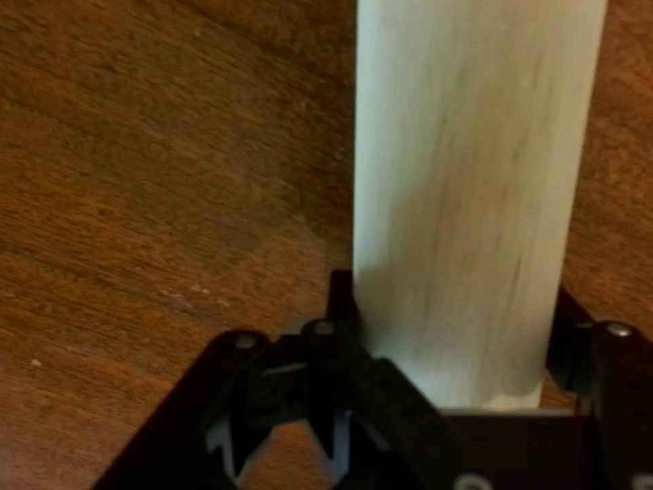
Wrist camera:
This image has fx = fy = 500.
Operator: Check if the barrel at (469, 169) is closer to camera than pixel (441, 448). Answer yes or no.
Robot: no
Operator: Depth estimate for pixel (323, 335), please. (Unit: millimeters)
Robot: It's 119 millimeters away.
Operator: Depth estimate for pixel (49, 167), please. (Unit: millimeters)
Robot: 201 millimeters from the camera.
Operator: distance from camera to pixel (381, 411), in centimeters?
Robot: It's 8.6 centimeters away.
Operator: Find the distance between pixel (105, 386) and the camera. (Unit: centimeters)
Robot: Approximately 23.7 centimeters.
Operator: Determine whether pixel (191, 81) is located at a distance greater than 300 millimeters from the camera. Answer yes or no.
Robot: no
